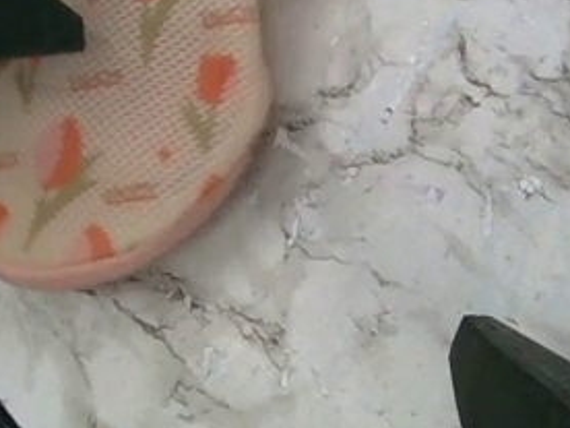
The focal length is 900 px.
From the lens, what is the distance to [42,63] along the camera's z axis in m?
0.353

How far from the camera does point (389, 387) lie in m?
0.320

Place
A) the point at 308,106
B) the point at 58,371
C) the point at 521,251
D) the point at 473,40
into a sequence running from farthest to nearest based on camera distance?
the point at 58,371
the point at 308,106
the point at 473,40
the point at 521,251

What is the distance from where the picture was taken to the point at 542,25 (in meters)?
0.321

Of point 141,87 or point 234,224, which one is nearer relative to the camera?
point 141,87

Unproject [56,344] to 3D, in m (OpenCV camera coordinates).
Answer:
(-0.103, 0.058, 0.396)

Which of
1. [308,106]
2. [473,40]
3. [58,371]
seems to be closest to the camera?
[473,40]

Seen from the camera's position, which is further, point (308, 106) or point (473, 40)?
point (308, 106)

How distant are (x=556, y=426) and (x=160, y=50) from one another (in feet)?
0.845

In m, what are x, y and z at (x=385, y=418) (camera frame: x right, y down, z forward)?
(0.035, 0.072, 0.319)

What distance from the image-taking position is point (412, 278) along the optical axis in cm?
32.4

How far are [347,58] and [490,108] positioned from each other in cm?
6.2

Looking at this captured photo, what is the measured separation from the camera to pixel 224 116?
0.322 meters

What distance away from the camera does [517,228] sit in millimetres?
310

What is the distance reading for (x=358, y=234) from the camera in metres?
0.337

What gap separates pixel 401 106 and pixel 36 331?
19.4 cm

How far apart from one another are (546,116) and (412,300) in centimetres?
7.8

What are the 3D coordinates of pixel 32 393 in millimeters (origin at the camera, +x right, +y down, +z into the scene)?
(-115, 81, 396)

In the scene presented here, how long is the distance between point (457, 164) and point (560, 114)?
3.8 centimetres

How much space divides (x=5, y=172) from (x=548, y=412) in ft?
0.957

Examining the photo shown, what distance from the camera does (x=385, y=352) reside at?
0.324m

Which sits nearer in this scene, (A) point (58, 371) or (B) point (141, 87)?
(B) point (141, 87)

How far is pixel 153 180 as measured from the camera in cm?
32.7
